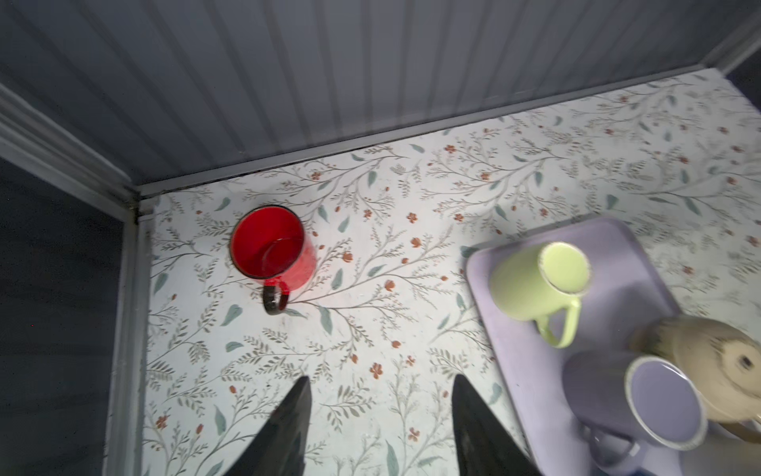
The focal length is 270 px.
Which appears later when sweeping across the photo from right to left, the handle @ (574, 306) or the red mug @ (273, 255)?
the red mug
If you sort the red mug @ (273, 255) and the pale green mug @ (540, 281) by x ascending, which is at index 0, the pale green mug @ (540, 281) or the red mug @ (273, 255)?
the red mug
